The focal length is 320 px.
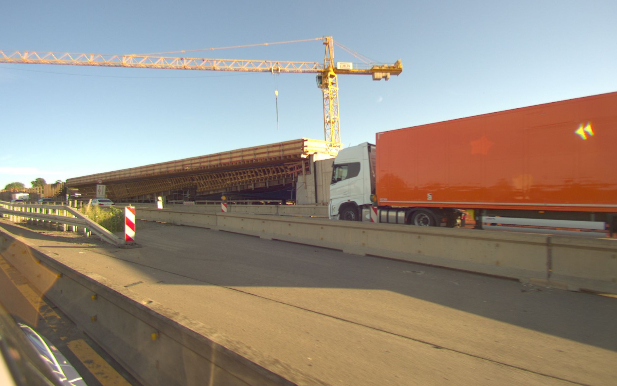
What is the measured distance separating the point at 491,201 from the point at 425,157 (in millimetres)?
2742

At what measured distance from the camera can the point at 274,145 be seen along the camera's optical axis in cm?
2884

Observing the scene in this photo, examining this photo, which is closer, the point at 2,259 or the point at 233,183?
the point at 2,259

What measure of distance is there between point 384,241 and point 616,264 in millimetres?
3887

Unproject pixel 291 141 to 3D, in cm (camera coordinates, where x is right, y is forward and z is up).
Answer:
(-101, 2743, 421)

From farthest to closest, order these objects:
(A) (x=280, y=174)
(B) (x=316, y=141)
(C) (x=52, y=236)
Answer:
(A) (x=280, y=174) → (B) (x=316, y=141) → (C) (x=52, y=236)

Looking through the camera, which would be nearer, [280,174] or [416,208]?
[416,208]

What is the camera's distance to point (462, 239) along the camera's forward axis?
6132 millimetres

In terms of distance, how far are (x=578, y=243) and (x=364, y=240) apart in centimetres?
410

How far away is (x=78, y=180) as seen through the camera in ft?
202

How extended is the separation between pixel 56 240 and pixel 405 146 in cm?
1443

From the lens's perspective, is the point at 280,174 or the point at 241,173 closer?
the point at 280,174

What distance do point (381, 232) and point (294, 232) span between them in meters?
3.23

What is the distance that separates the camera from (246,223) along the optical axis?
40.3 ft

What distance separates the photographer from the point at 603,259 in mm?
4615

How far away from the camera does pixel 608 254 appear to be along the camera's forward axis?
458 centimetres

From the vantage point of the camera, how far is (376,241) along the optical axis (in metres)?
7.68

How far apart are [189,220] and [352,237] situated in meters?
10.6

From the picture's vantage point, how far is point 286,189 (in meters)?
35.1

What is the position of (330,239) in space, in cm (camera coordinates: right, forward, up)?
(75, 882, -126)

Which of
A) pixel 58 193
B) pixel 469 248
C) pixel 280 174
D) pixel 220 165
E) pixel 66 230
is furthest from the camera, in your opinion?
pixel 58 193

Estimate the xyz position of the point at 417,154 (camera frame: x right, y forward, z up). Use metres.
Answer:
(4.41, 12.41, 1.42)

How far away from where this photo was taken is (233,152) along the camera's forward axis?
32.4 m
